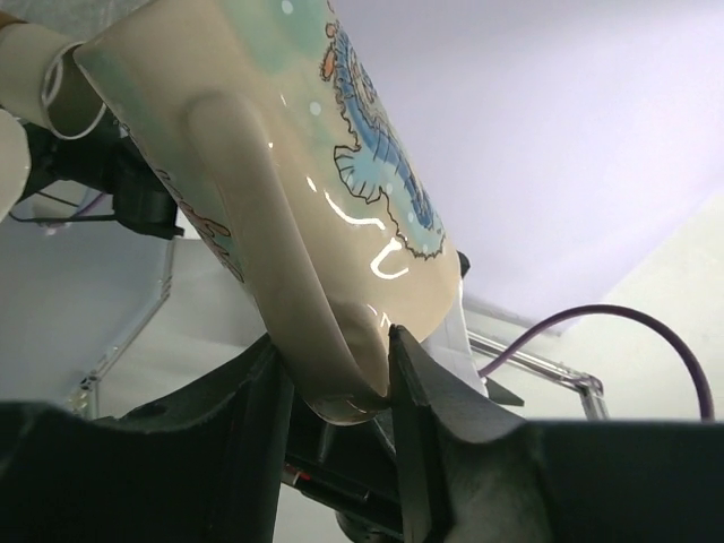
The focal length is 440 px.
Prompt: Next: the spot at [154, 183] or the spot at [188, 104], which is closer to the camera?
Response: the spot at [188, 104]

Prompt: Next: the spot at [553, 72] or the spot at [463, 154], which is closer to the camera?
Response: the spot at [553, 72]

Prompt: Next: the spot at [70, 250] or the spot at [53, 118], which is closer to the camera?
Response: the spot at [53, 118]

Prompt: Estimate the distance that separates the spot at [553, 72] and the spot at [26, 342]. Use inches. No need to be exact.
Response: about 31 inches

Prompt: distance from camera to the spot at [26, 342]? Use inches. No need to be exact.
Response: about 22 inches

